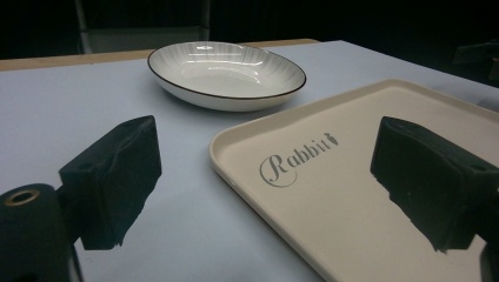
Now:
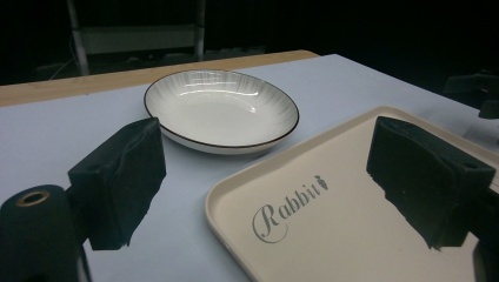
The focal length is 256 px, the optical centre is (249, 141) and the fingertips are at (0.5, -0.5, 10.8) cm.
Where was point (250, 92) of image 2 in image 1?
[255, 62]
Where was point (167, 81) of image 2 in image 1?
[171, 49]
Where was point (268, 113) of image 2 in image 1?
[275, 81]
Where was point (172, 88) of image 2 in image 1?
[176, 56]
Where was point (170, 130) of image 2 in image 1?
[173, 83]
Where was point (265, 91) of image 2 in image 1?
[271, 61]
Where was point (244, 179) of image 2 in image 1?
[250, 132]
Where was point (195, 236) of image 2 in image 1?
[201, 180]
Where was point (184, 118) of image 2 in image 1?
[188, 83]
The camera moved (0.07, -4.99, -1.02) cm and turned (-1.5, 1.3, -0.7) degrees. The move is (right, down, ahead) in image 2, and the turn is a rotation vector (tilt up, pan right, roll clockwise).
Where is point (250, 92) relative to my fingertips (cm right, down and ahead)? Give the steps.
Same point in image 1: (255, 62)
Lens distortion: small
Corrected for the turn = (255, 62) rotated by (1.5, -1.3, 0.7) degrees = (250, 55)
Parallax in y = 55 − 92 = -37 px
Pixels from centre = 55 − 141 = -86 px
Depth = (focal length × move down − pixels from centre × move ahead) / parallax = (256 × (-4.99) − (-86) × (-1.02)) / (-37) = (-1277.44 − 87.72) / (-37) = -1365.16 / (-37) = 36.9 cm
Right of the camera = (x − centre x) × depth / focal length = (250 − 249) × 36.9 / 256 = 0.1 cm
Down from the camera = (y − centre y) × depth / focal length = (92 − 141) × 36.9 / 256 = -7.1 cm
From the fingertips = (right, down, depth) − fingertips = (0.1, -7.1, 36.9) − (0.5, -0.5, 10.8) = (-0.4, -6.6, 26.1) cm
Would the fingertips close on that exact spot? no
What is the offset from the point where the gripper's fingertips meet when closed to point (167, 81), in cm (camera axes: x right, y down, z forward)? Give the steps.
Same point in image 1: (171, 49)
Lens distortion: small
Corrected for the turn = (171, 49) rotated by (1.5, -1.3, 0.7) degrees = (165, 40)
Parallax in y = 40 − 81 = -41 px
Pixels from centre = 40 − 141 = -101 px
Depth = (focal length × move down − pixels from centre × move ahead) / parallax = (256 × (-4.99) − (-101) × (-1.02)) / (-41) = (-1277.44 − 103.02) / (-41) = -1380.46 / (-41) = 33.7 cm
Right of the camera = (x − centre x) × depth / focal length = (167 − 249) × 33.7 / 256 = -10.8 cm
Down from the camera = (y − centre y) × depth / focal length = (81 − 141) × 33.7 / 256 = -7.9 cm
From the fingertips = (right, down, depth) − fingertips = (-10.8, -7.9, 33.7) − (0.5, -0.5, 10.8) = (-11.3, -7.4, 22.9) cm
Would the fingertips close on that exact spot? no
